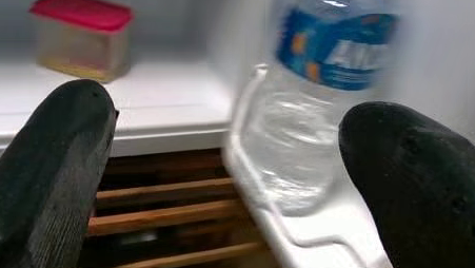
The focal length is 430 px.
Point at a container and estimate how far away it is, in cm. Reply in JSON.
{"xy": [82, 31], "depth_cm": 41.4}
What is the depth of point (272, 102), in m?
0.269
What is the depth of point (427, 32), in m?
0.240
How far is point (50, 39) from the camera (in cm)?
42.6
